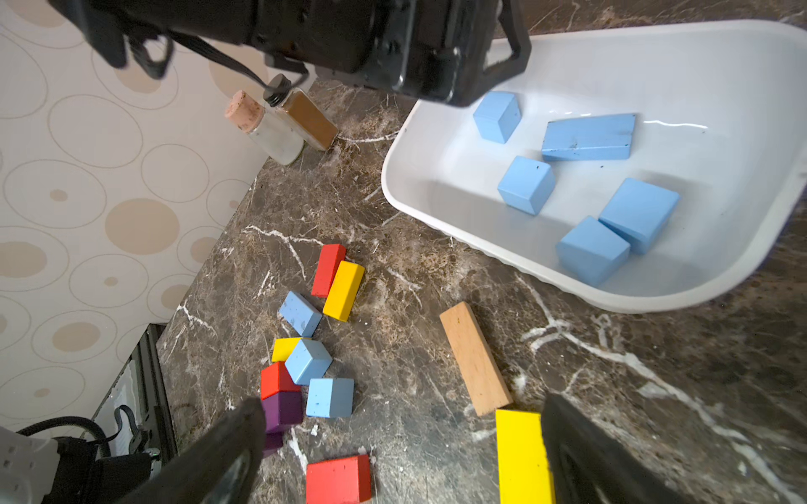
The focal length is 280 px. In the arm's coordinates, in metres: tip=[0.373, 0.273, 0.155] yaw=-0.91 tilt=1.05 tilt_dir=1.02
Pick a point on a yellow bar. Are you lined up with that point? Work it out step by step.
Yellow bar: pixel (520, 454)
Where the gripper would land, going straight down: (500, 411)
Error right in the image ≈ 0.009 m
Error up in the image ≈ -0.023 m
Image right, in the arm's axes = (cos(yaw), sin(yaw)) = (cos(-0.91), sin(-0.91)) = (0.614, -0.790)
Image up, in the arm's axes = (-sin(yaw), cos(yaw)) = (0.790, 0.614)
Move = error right × image right + error up × image up = 0.009 × (0.614, -0.790) + (-0.023) × (0.790, 0.614) = (-0.013, -0.021) m
Goal = tip + move = (0.373, 0.273) + (-0.013, -0.021) = (0.360, 0.252) m
Length of the move = √((-0.013)² + (-0.021)²) = 0.025 m
Lined up (within 0.02 m)? 0.025 ≥ 0.02, so no
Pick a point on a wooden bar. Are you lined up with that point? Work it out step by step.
Wooden bar: pixel (474, 358)
Where the gripper would land, going straight down: (500, 411)
Error right in the image ≈ -0.014 m
Error up in the image ≈ 0.032 m
Image right, in the arm's axes = (cos(yaw), sin(yaw)) = (cos(-0.91), sin(-0.91)) = (0.614, -0.790)
Image up, in the arm's axes = (-sin(yaw), cos(yaw)) = (0.790, 0.614)
Move = error right × image right + error up × image up = -0.014 × (0.614, -0.790) + 0.032 × (0.790, 0.614) = (0.017, 0.031) m
Goal = tip + move = (0.373, 0.273) + (0.017, 0.031) = (0.390, 0.304) m
Length of the move = √(0.017² + 0.031²) = 0.035 m
Lined up (within 0.02 m)? 0.035 ≥ 0.02, so no
